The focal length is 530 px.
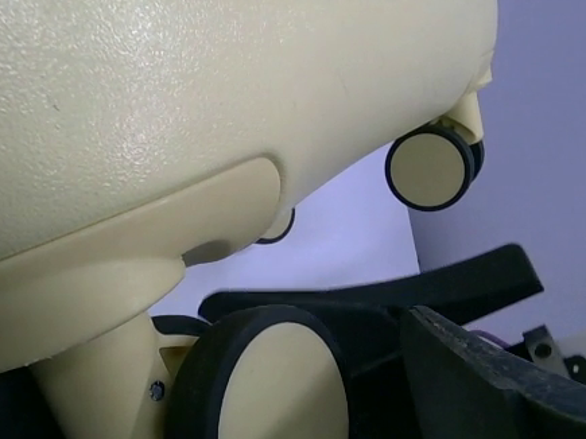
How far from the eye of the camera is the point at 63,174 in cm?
7.2

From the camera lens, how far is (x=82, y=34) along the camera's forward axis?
73 millimetres

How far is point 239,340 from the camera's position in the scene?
10.5 centimetres

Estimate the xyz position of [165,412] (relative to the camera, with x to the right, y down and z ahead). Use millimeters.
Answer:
(-25, 38, 101)

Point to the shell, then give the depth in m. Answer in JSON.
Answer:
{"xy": [111, 89], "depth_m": 0.075}

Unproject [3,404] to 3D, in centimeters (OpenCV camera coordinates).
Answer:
(-5.2, 3.3, 8.9)

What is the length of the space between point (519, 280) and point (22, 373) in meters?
0.165

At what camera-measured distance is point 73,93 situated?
0.238ft

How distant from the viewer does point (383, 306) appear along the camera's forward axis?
19.2cm

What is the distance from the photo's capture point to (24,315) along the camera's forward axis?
0.252ft

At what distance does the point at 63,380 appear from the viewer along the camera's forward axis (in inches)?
3.57

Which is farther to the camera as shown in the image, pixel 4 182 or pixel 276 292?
pixel 276 292

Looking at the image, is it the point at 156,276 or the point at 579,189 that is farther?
the point at 579,189

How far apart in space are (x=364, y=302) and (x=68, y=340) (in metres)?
0.127

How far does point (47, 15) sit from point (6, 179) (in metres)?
0.022

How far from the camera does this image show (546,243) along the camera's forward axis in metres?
0.726

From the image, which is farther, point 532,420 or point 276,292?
point 276,292

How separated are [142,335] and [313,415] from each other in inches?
1.83
